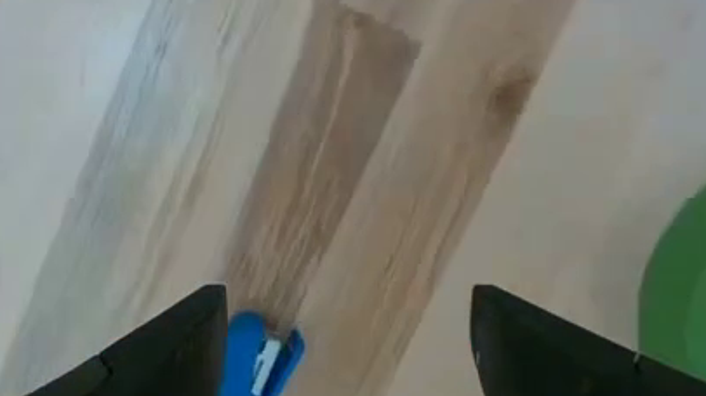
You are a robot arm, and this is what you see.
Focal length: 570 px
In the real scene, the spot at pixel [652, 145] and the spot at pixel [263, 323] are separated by 16.0 centimeters, point to point.
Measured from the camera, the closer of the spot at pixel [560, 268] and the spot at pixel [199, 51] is the spot at pixel [199, 51].
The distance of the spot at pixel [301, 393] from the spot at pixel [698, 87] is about 18.6 centimeters.
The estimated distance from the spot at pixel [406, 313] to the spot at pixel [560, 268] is 6.2 centimeters.
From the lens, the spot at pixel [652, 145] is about 22.2 centimeters away.
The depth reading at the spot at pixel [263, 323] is 19.5 centimeters.
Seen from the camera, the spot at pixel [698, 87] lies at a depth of 22.0 centimeters.
